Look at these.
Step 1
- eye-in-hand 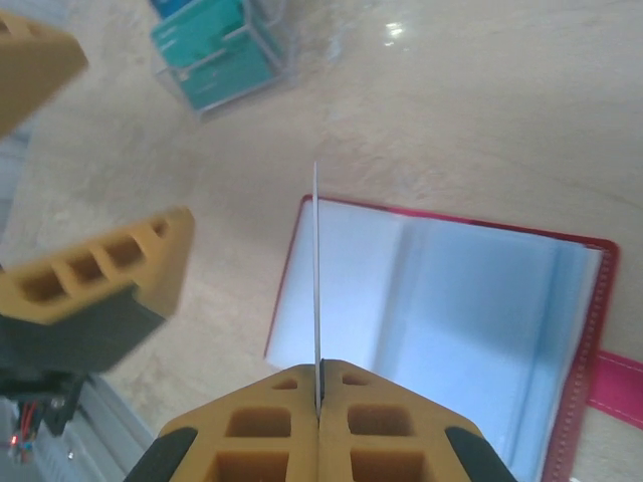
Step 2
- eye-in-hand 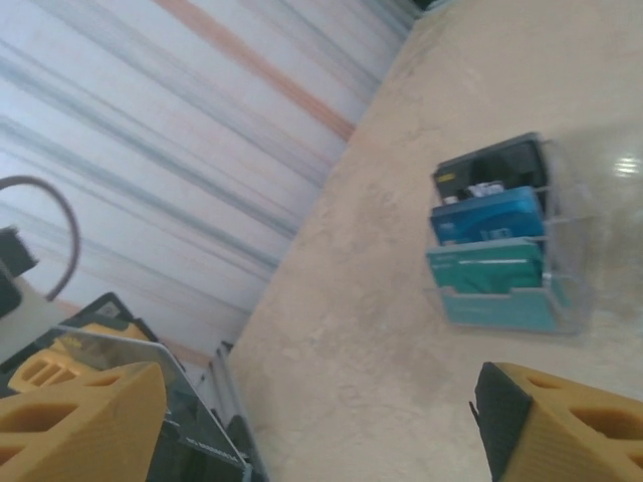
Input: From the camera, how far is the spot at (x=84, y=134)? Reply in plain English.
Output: About 616 millimeters.
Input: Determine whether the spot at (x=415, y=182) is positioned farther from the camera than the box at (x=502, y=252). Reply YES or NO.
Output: YES.
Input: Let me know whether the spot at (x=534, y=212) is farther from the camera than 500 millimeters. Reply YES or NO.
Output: NO.
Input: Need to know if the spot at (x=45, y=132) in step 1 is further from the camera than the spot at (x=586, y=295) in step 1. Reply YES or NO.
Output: YES.
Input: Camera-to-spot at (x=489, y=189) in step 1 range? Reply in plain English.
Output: The camera is 184 millimeters from the spot at (x=489, y=189) in step 1.
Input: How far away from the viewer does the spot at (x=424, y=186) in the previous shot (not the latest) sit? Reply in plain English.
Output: Approximately 204 millimeters.
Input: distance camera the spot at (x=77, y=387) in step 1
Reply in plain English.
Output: 376 millimeters.
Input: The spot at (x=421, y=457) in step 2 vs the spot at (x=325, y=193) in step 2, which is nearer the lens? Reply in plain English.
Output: The spot at (x=421, y=457) in step 2 is closest.
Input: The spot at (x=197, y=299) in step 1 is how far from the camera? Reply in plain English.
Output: 297 millimeters or so.
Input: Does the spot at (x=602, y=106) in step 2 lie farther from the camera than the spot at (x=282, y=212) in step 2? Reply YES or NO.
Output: NO.
